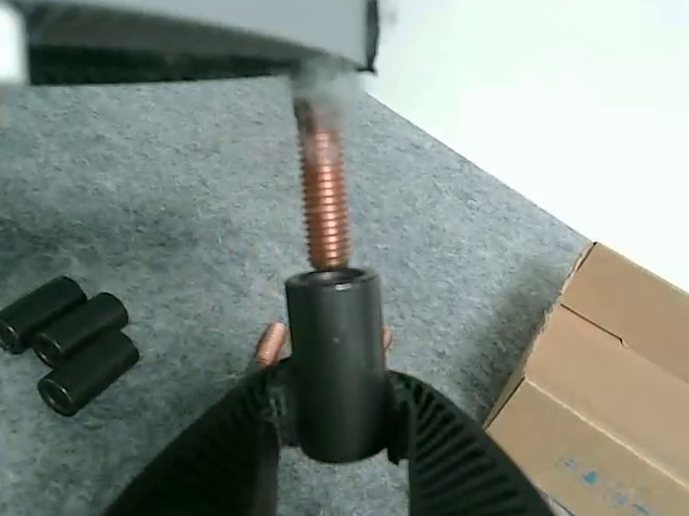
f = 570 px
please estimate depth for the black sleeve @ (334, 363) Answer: 11.1 cm
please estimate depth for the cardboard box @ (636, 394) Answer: 32.0 cm
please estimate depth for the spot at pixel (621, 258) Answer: 33.3 cm
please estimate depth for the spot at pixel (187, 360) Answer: 25.2 cm
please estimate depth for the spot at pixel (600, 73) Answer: 41.4 cm
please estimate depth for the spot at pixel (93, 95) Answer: 39.7 cm
